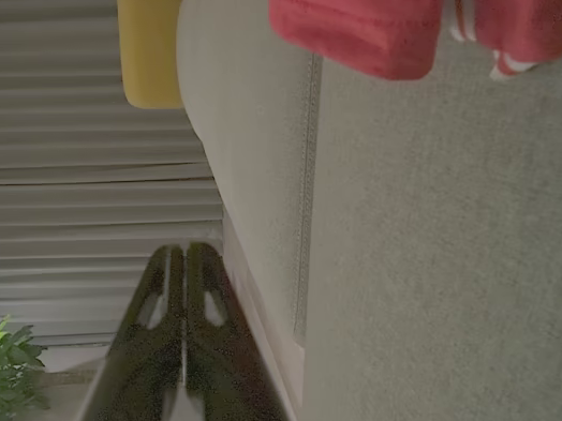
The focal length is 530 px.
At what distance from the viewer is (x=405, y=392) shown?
25.1 cm

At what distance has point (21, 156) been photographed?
349.8cm

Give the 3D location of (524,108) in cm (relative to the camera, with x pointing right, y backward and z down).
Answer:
(7.2, -17.6, -3.1)

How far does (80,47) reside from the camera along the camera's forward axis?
3.367 meters

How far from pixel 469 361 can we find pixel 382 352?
71 millimetres

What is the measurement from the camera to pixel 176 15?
2601mm

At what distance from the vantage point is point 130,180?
12.261ft

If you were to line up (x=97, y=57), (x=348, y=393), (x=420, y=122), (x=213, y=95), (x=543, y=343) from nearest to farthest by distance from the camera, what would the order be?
(x=543, y=343)
(x=420, y=122)
(x=348, y=393)
(x=213, y=95)
(x=97, y=57)

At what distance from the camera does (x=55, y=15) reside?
128.47 inches

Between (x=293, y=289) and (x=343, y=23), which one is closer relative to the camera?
(x=343, y=23)

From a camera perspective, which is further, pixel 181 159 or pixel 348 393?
pixel 181 159

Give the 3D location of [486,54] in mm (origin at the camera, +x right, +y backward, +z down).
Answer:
(68, -193, -53)

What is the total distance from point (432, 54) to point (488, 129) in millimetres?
40

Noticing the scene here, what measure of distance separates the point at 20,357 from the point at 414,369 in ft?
11.726

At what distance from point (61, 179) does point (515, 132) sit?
12.511 ft

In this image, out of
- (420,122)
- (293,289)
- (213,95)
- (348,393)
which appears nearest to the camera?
(420,122)

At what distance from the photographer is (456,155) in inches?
8.28

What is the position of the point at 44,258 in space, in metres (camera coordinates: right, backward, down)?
(-1.791, -3.784, 0.369)

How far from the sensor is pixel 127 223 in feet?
12.595

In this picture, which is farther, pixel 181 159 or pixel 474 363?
pixel 181 159

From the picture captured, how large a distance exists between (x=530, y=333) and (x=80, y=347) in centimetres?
439.2

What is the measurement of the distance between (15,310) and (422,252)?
168.50 inches

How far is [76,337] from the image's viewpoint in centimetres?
406.0
